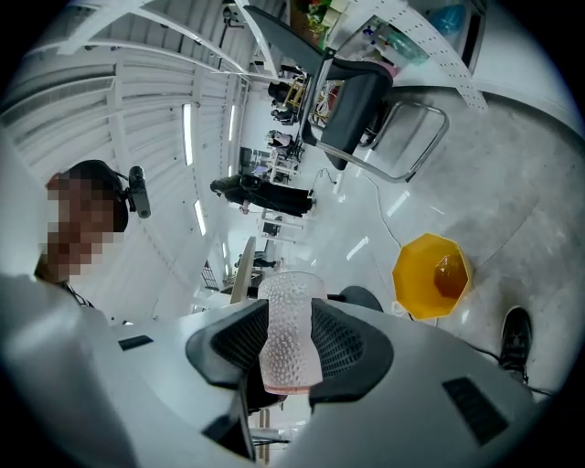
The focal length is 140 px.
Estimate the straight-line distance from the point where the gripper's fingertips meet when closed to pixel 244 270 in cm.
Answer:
31.5

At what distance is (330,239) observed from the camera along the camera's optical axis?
4.705 feet

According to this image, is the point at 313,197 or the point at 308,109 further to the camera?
the point at 313,197

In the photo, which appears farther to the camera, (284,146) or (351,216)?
(284,146)

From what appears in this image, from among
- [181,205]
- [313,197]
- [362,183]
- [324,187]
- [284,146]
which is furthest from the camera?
[284,146]

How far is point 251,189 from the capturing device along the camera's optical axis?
1.794 metres

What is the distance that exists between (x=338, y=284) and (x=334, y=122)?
1203 millimetres

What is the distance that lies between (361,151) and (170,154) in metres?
3.516

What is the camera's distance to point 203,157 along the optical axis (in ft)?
11.726

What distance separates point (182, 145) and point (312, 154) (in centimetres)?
310.8

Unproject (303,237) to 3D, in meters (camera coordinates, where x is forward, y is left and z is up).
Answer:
(2.459, -0.237, -0.133)

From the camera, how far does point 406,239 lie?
0.584m

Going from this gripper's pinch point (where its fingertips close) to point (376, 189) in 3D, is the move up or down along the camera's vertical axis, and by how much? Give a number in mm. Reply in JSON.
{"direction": "up", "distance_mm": 338}

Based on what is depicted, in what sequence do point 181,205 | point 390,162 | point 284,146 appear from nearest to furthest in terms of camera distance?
point 390,162 → point 181,205 → point 284,146

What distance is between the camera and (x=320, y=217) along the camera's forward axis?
6.009ft

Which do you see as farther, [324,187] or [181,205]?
[181,205]

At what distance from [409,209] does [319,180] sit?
1.724 m

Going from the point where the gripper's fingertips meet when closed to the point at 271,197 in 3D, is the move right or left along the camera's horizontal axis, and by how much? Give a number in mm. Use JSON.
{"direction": "left", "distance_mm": 247}

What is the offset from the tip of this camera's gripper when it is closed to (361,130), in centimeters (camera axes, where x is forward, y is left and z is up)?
(34.7, -30.1, 46.2)

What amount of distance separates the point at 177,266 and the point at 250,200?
3025 mm

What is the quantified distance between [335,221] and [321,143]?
99.2 centimetres

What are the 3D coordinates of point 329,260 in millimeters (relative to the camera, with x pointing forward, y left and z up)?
(1364, -408, -311)

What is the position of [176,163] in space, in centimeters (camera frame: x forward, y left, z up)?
(248.4, 263.3, 155.6)

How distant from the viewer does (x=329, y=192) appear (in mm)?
1675

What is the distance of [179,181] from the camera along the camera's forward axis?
2.789 metres

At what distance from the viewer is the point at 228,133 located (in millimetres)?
4249

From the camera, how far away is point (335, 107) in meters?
0.671
